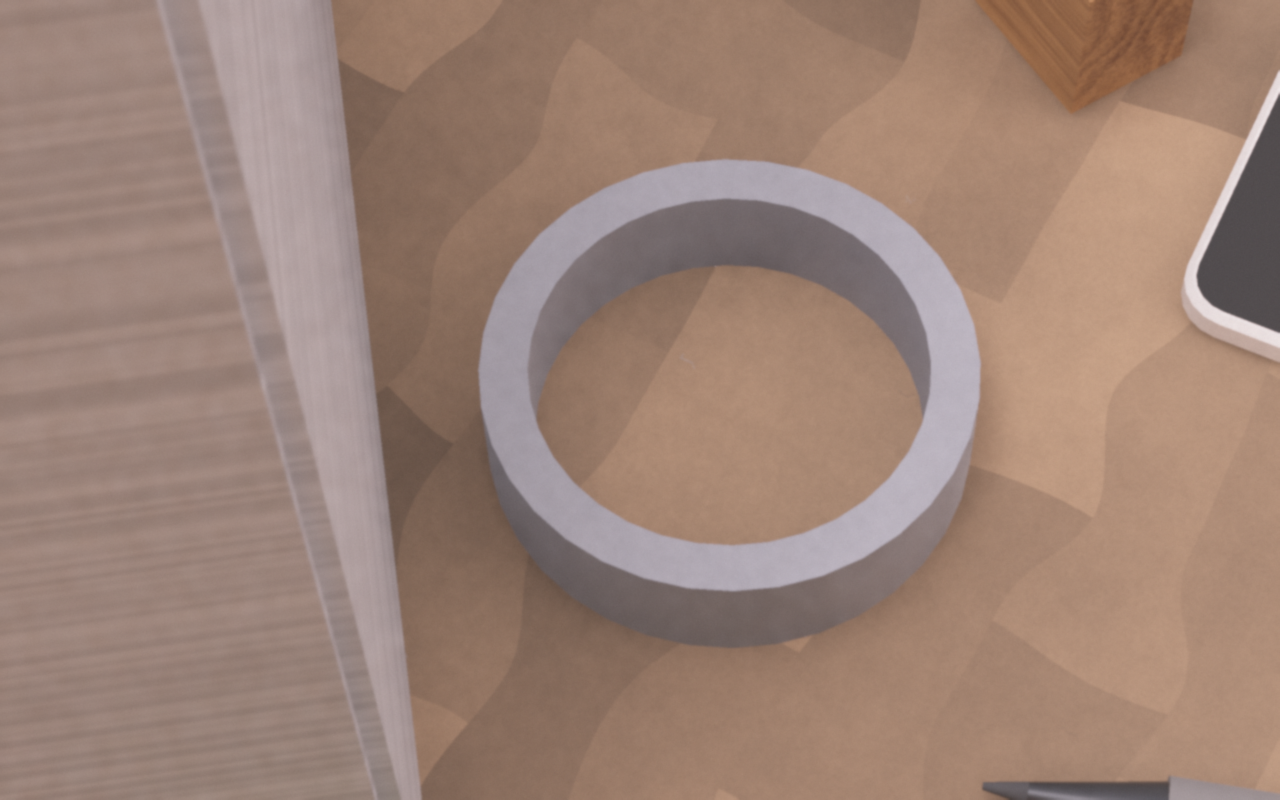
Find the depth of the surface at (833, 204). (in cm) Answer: 56.6 cm
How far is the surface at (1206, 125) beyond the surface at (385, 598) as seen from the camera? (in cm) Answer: 10.4 cm
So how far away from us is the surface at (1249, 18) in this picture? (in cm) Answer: 61.6 cm
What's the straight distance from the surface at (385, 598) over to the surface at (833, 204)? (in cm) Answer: 12.8 cm
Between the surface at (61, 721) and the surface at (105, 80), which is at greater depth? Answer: the surface at (61, 721)
